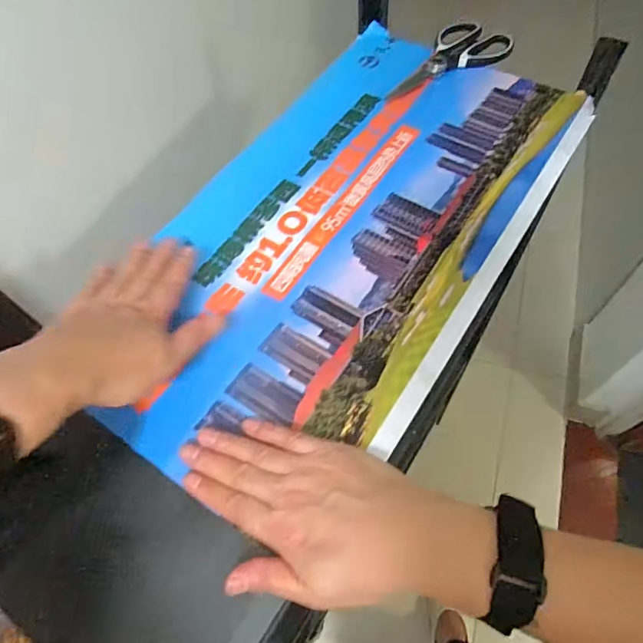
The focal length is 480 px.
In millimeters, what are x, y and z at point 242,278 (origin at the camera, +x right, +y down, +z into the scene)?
(-72, -40, 437)

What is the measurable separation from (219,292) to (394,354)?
16.4 centimetres

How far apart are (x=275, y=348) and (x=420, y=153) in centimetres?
26.3

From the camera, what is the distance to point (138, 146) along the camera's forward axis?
72.2cm

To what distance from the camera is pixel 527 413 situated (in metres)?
1.411

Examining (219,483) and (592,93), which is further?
(592,93)

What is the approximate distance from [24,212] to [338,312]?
39.3 centimetres

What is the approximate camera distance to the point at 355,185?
48.3 cm

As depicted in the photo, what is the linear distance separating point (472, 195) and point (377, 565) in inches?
13.57

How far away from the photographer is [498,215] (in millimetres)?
454

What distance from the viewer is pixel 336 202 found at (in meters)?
0.474

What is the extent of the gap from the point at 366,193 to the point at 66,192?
0.379 meters

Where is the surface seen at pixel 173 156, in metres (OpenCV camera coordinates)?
(-0.256, -0.285, 0.829)

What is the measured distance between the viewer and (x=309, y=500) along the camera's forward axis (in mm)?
309

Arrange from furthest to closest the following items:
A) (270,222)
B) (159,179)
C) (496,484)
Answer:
1. (496,484)
2. (159,179)
3. (270,222)

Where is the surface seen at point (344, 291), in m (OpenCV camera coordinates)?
(0.021, -0.026, 0.423)

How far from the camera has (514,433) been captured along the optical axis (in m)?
1.420

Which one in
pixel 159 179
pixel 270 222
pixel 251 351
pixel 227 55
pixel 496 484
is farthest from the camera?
pixel 496 484

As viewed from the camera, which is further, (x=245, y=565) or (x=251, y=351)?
(x=251, y=351)

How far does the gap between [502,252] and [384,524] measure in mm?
267

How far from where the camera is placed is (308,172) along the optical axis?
0.495 m

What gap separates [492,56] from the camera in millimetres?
565

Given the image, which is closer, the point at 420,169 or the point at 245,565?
the point at 245,565
